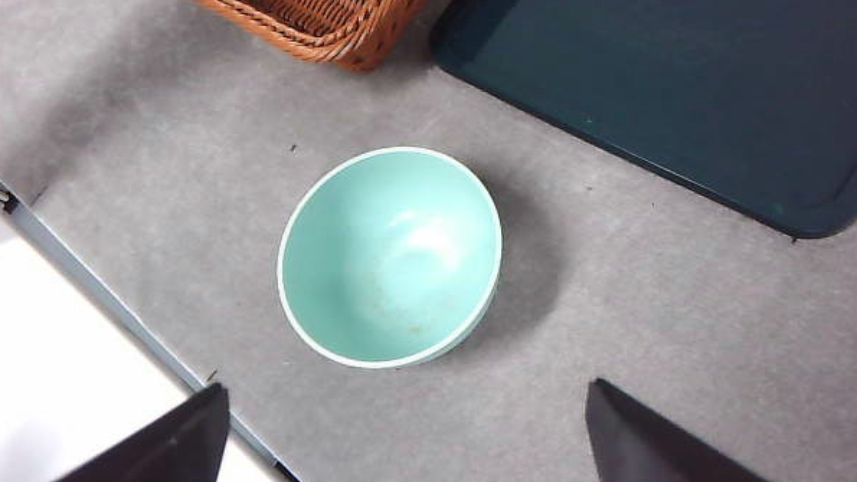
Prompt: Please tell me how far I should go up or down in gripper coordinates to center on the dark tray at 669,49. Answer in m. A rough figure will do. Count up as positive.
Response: 0.04

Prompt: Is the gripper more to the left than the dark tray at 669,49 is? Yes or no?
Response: Yes

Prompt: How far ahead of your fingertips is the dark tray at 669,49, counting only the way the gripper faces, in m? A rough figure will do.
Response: 0.29

